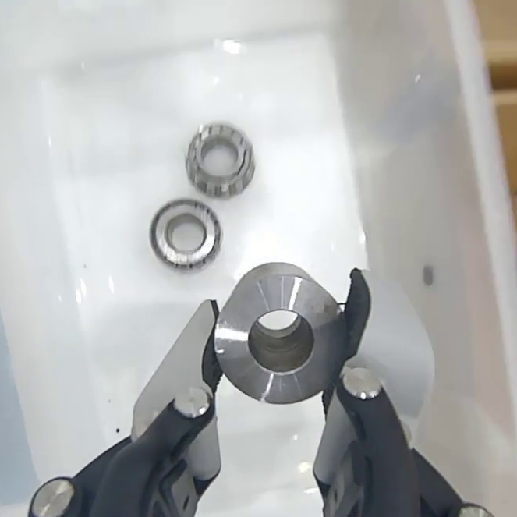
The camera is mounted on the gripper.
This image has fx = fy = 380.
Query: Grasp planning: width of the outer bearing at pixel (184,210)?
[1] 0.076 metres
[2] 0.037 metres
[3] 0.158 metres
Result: 2
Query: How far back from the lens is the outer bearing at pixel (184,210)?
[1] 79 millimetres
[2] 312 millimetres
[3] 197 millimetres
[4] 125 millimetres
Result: 3
